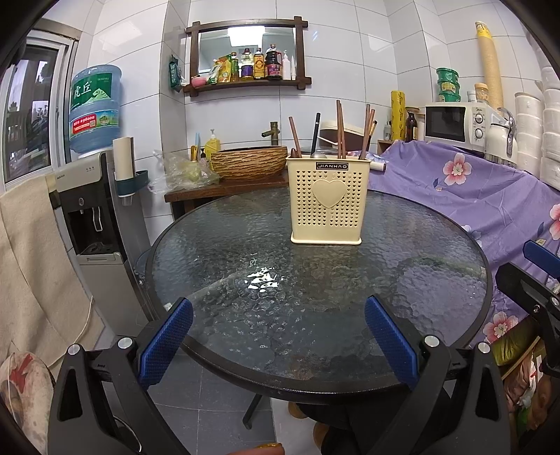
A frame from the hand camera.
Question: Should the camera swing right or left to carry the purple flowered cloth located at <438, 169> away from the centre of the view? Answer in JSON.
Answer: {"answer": "left"}

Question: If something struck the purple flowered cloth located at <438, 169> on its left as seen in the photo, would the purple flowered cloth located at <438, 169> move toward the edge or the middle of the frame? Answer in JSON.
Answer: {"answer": "the edge"}

